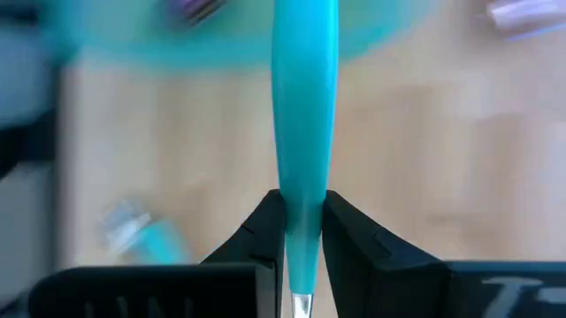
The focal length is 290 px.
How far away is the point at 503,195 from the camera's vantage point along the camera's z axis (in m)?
0.192

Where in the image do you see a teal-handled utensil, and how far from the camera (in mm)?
(305, 116), 81 mm

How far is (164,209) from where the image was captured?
8.42 inches

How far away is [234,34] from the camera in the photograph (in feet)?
0.667

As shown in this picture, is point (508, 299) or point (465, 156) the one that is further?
point (465, 156)

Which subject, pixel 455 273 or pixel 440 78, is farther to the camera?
pixel 440 78

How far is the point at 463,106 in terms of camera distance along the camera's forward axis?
0.193 m

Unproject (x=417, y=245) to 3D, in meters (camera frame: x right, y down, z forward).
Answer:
(0.094, 0.060, 0.199)

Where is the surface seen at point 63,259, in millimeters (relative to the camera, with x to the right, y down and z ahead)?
(-171, 79, 224)

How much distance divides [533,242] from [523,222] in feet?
0.049

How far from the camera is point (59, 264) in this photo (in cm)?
22.4

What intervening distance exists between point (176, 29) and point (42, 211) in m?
0.174

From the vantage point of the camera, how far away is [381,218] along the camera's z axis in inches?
7.89

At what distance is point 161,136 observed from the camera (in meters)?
0.212

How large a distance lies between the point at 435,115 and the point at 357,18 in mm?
85

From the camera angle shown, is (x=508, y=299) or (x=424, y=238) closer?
(x=508, y=299)

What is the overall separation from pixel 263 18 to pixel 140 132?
123 mm

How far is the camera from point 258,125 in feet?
0.675
